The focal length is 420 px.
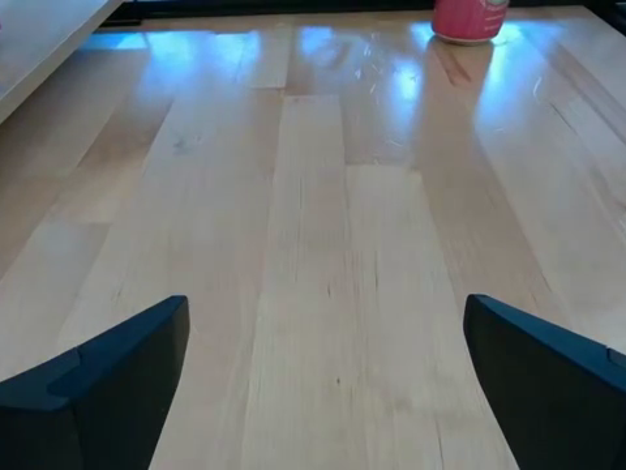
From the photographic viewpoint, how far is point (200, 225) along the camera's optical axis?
0.794 ft

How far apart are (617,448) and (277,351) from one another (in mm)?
136

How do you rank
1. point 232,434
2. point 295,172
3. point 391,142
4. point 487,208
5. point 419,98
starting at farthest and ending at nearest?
point 419,98, point 391,142, point 295,172, point 487,208, point 232,434

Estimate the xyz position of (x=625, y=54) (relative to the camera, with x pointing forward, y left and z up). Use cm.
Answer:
(40.5, -28.2, 16.4)

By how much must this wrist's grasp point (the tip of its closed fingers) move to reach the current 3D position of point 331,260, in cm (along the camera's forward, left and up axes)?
(11.4, -0.8, 0.7)

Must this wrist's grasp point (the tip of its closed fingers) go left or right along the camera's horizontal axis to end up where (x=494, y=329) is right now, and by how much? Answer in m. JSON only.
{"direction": "right", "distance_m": 0.038}

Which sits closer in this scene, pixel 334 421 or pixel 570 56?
pixel 334 421

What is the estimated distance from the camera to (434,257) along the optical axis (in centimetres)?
22.6

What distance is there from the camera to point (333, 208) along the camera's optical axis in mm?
253

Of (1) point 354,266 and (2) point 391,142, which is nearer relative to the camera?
(1) point 354,266

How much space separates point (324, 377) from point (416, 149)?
0.18 metres

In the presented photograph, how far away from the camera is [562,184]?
270 millimetres

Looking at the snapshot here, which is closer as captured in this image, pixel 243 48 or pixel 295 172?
pixel 295 172

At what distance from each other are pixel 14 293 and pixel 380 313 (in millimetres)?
185

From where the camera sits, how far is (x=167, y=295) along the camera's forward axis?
20.6 cm

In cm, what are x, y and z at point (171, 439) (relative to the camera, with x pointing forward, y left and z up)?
(15.7, 5.5, -7.9)

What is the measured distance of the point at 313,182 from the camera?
27.2 cm

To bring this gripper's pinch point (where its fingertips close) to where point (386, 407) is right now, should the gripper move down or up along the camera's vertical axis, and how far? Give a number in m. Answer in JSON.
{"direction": "down", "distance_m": 0.048}

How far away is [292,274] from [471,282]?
0.09 meters

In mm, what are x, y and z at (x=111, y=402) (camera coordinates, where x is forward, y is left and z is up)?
(67, 33, -28)

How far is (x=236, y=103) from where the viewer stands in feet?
1.13

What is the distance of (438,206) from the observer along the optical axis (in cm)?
25.5

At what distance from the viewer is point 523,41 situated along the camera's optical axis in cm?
43.1

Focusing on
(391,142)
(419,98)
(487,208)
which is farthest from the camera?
(419,98)

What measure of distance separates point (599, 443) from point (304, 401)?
11.8 cm

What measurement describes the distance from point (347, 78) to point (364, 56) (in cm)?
5.1

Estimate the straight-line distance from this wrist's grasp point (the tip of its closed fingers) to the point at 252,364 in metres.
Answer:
0.08
